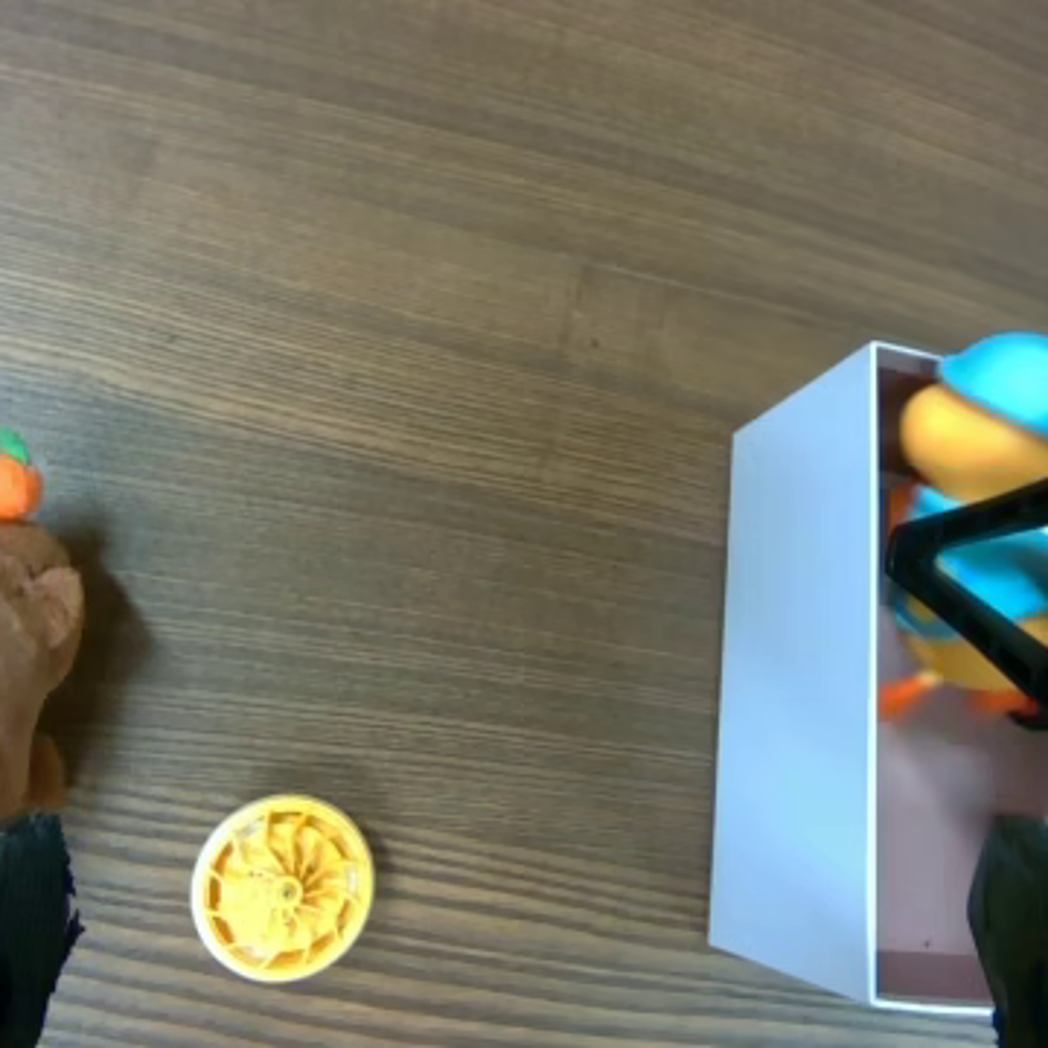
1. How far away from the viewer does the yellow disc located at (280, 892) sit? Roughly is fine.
27cm from the camera.
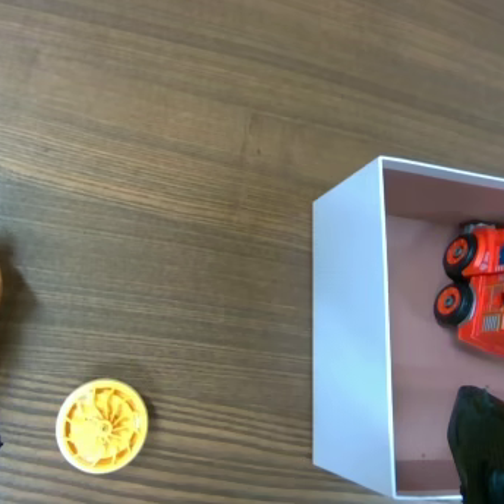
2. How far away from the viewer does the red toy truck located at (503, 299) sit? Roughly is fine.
34cm from the camera.
